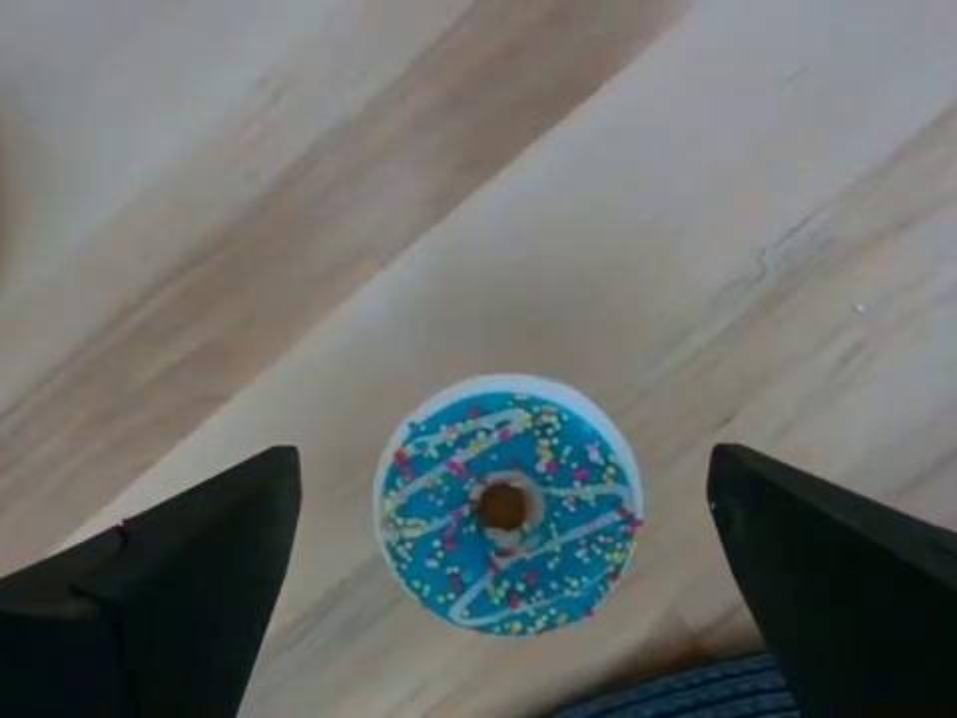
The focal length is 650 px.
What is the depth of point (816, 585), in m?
0.080
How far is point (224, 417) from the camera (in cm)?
13.8
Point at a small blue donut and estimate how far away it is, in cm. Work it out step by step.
Location: (511, 429)
Opposite edges: (375, 506), (640, 506)
Size in the image = 640 - 375 = 265 px
Physical size ≈ 4.8 cm
Distance = focal length * physical size / size in the image = 650 * 4.8 / 265 = 11.8 cm
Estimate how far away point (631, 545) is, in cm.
11.6
